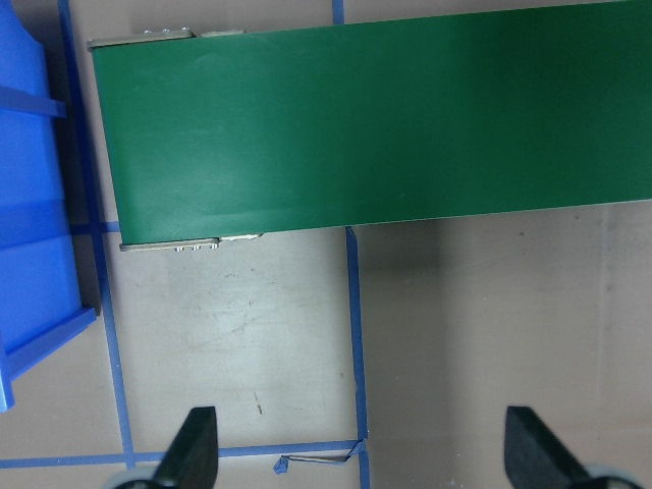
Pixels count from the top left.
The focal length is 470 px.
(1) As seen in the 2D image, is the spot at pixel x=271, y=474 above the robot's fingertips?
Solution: No
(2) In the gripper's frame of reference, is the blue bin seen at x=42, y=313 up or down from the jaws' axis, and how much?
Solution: 0.023 m down
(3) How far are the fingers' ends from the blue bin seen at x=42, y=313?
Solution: Around 0.335 m
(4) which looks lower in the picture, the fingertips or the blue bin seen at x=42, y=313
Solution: The fingertips
